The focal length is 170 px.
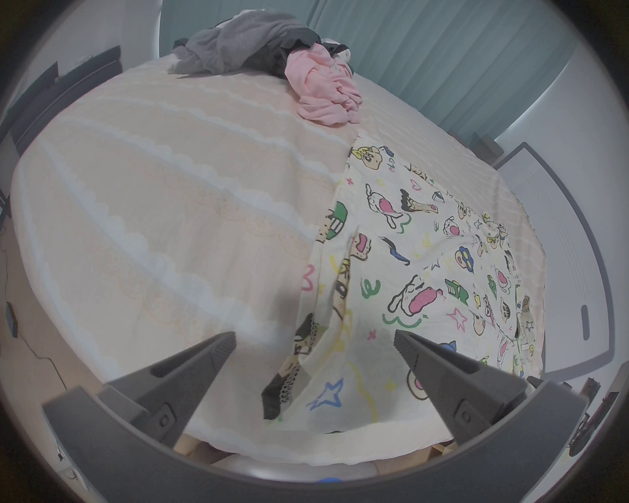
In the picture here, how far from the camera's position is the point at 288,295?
0.341 feet

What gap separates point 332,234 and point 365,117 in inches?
12.55

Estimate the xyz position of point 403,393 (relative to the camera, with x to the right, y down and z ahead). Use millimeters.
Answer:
(68, 108, 95)

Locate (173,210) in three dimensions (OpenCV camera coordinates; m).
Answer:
(-0.100, -0.030, 0.098)

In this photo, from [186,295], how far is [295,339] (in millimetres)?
70

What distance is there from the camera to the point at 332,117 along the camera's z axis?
0.659 ft

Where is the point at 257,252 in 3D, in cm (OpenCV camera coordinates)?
(-3.7, 0.1, 10.8)

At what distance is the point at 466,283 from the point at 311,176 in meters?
0.228

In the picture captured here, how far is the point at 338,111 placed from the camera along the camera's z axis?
0.671ft

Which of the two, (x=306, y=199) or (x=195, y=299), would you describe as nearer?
(x=195, y=299)

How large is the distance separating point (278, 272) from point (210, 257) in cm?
4.5

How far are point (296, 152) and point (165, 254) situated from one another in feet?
0.499

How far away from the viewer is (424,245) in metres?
0.166

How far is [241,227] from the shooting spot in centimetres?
11.2

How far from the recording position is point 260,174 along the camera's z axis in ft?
0.447

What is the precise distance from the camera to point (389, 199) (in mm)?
176

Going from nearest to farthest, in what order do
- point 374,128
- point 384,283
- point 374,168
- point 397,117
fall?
1. point 384,283
2. point 374,168
3. point 374,128
4. point 397,117

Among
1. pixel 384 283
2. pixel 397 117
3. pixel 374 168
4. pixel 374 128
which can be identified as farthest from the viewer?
pixel 397 117

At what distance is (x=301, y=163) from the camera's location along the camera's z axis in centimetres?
15.9

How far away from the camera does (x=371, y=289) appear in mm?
119

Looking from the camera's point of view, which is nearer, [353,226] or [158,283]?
[158,283]

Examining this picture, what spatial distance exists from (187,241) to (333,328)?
4.31 inches

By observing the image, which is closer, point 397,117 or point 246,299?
point 246,299
